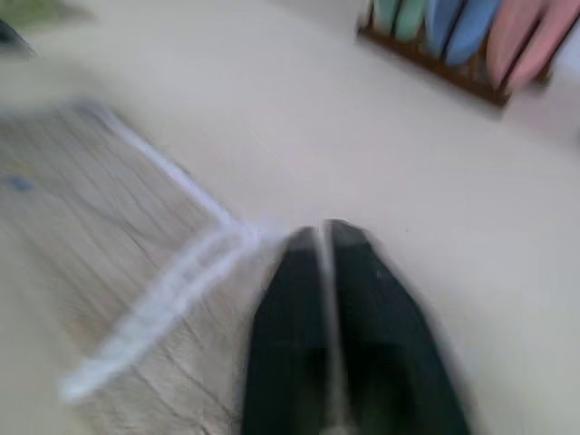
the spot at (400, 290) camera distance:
2.8 inches.
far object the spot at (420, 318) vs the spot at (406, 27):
The spot at (406, 27).
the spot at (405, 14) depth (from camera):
15.0 inches.
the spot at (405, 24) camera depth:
15.3 inches.
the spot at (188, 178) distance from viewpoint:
9.4 inches.
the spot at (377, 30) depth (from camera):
16.8 inches.
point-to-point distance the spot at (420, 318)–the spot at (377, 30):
17.4 inches.
